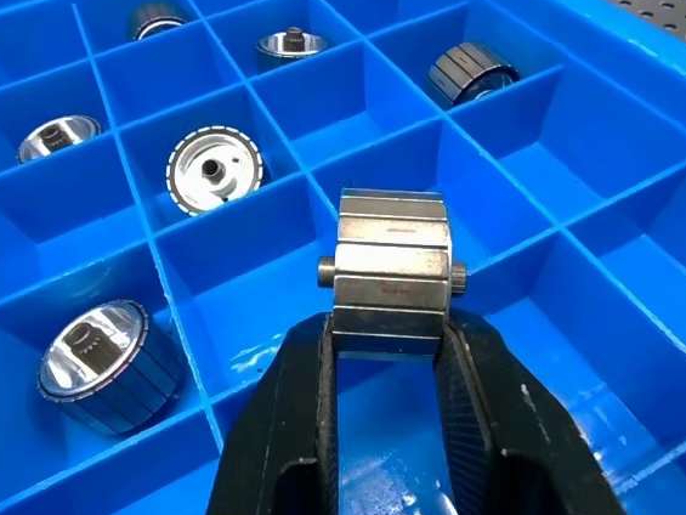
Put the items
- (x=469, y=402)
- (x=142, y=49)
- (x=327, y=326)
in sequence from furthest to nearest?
1. (x=142, y=49)
2. (x=327, y=326)
3. (x=469, y=402)

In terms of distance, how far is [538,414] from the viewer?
0.224 feet

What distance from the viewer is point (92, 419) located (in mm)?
128

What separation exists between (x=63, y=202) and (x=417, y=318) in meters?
0.150

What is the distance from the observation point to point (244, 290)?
0.166m

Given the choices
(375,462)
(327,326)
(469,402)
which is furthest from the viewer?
(375,462)

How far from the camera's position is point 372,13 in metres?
0.239

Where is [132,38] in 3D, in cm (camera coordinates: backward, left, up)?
(-21.7, 9.7, 10.2)

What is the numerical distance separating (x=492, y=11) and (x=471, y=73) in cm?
3.3

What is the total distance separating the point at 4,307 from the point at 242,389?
0.077 metres

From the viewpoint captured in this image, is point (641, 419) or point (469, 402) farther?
point (641, 419)

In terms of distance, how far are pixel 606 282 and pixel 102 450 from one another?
0.146m

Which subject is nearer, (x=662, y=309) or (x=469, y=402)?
(x=469, y=402)

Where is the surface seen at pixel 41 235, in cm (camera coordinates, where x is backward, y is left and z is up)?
(-18.1, 11.7, 0.9)

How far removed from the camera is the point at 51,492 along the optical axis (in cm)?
10.3

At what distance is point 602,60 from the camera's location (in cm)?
15.3

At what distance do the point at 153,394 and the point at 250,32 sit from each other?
16.4 cm

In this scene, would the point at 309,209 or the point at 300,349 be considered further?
the point at 309,209

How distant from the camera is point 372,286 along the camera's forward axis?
9.2cm

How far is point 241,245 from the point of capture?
0.524ft

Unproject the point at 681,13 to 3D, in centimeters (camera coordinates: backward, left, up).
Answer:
(-24.7, -17.5, 12.6)

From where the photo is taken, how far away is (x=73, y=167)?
169 mm

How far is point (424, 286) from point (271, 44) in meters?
0.160
